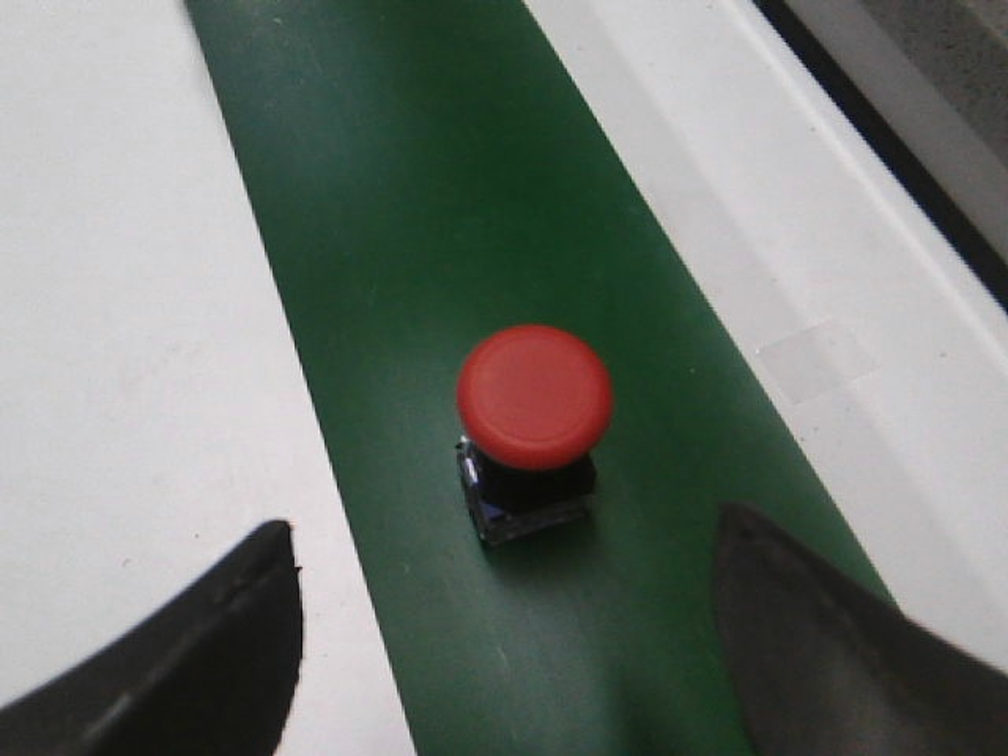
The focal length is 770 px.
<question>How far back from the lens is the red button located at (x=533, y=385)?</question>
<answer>0.19 m</answer>
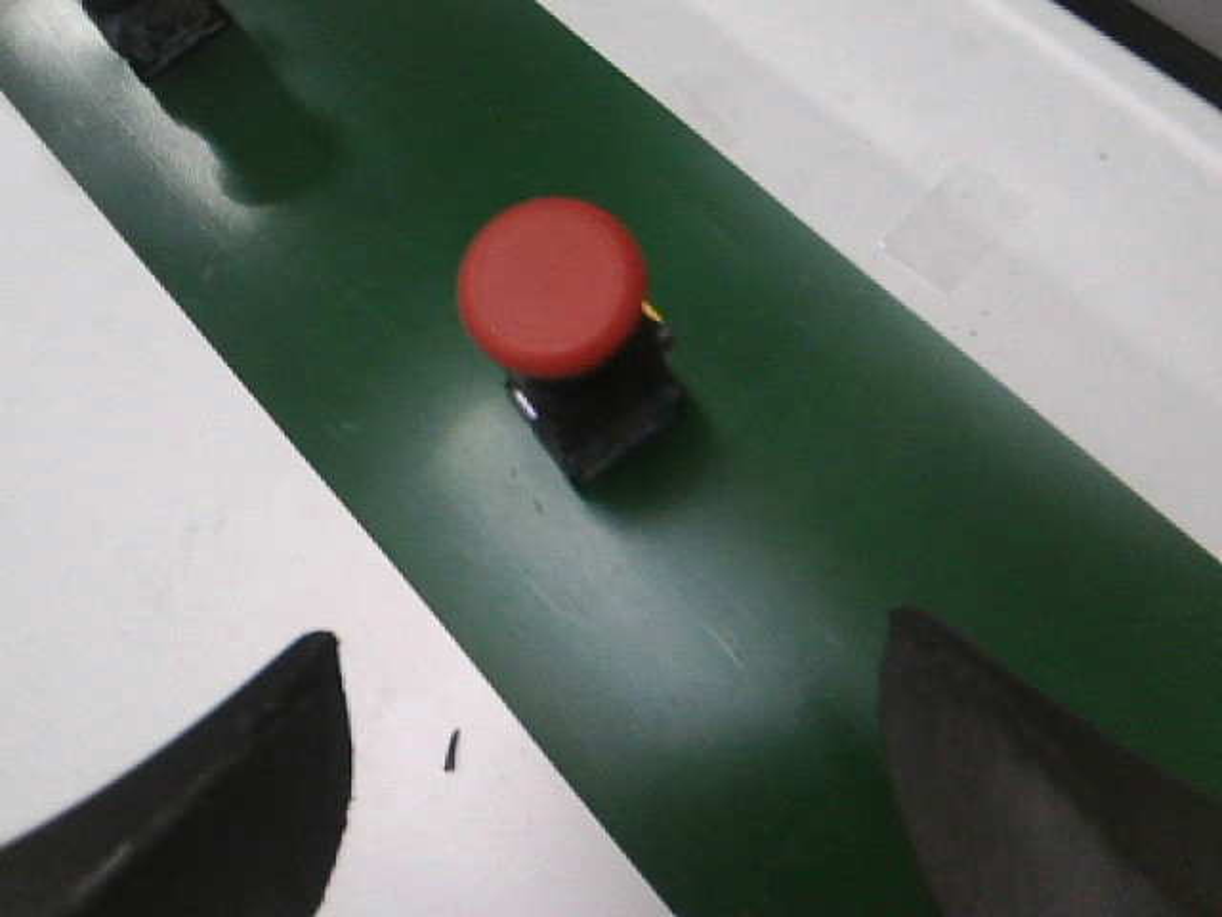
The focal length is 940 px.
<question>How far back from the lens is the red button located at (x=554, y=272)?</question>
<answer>0.18 m</answer>
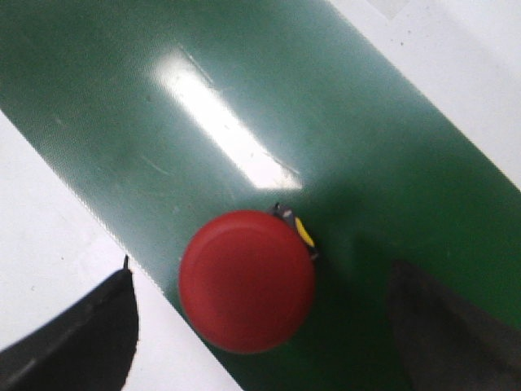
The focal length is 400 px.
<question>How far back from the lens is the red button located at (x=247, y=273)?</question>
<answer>0.12 m</answer>
